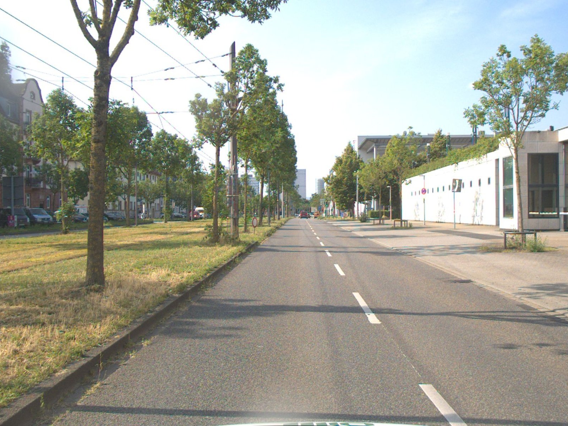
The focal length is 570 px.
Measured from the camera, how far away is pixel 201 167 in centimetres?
7362

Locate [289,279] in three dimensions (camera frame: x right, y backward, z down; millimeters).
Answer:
(117, -12513, 1389)

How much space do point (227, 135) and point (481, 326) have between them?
15.7m

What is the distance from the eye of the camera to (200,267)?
1250 centimetres

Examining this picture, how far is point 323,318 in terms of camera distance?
26.4 ft

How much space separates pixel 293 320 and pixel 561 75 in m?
17.1

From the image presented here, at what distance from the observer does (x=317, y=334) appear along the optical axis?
7.02 meters

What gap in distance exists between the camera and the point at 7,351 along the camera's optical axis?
5.36 meters

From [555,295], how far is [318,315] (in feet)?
15.9

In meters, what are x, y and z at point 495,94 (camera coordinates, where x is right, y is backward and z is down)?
(8.11, -21.77, -4.34)

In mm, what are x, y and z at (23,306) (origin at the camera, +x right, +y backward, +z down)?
(-3399, -7588, 1171)

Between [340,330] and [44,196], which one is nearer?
[340,330]

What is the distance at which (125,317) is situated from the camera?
706 cm

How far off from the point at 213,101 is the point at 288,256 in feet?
21.1

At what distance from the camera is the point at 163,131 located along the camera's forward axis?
61149 millimetres

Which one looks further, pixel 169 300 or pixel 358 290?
pixel 358 290

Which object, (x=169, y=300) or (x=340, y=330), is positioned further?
(x=169, y=300)

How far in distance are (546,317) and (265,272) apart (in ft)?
23.0

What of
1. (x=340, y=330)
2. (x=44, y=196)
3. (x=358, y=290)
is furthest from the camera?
(x=44, y=196)

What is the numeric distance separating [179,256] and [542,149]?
974 inches

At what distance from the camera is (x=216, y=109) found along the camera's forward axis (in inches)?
818

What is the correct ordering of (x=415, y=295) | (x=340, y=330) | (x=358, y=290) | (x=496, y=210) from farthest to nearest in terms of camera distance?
1. (x=496, y=210)
2. (x=358, y=290)
3. (x=415, y=295)
4. (x=340, y=330)

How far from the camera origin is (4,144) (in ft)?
158
